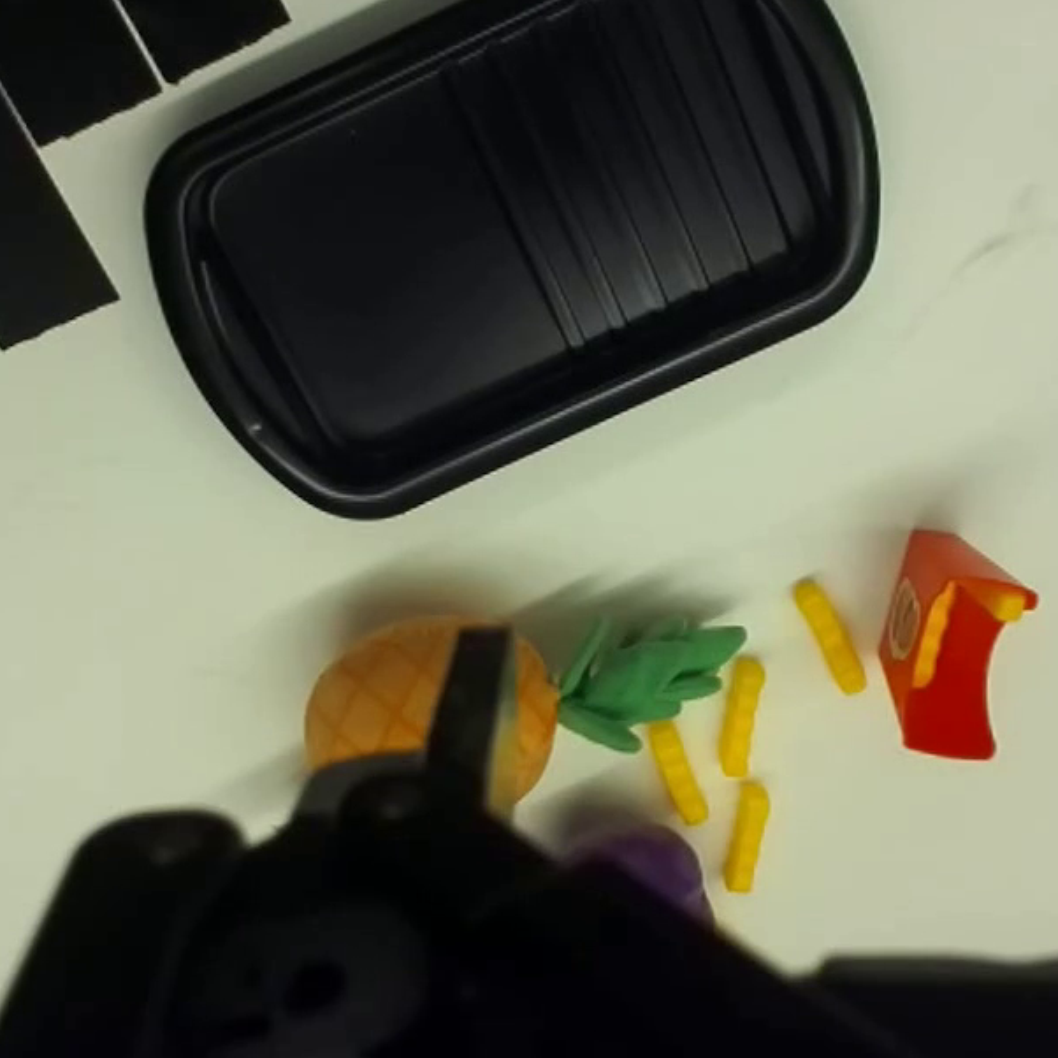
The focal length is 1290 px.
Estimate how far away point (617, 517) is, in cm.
53.0
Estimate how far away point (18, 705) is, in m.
0.543
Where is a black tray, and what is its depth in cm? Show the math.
Position in the image: (512, 211)
Edge pixels: (189, 376), (854, 58)
Span in the image = sqrt((854 - 189)**2 + (376 - 58)**2) = 737 px
Actual span ~ 26.4 cm
Distance = focal length * actual span / span in the image = 1290 * 26.4 / 737 = 46.2 cm
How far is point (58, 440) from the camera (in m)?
0.503
